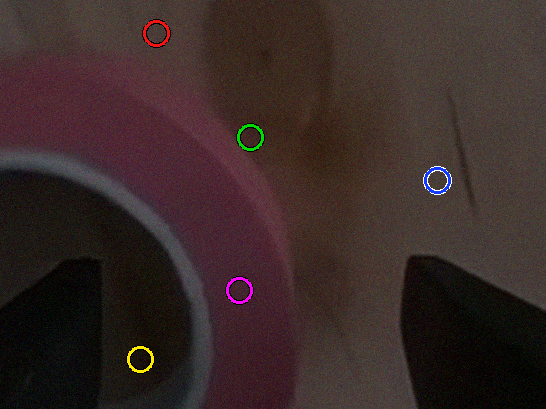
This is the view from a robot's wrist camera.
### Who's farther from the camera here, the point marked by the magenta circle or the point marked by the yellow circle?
point marked by the yellow circle

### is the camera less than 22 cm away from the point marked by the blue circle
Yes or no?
yes

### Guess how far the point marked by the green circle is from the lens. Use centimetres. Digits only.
11.6

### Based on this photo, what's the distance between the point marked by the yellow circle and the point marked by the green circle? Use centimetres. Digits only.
3.5

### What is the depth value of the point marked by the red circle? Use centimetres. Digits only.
11.4

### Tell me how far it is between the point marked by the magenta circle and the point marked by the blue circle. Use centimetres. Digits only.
3.3

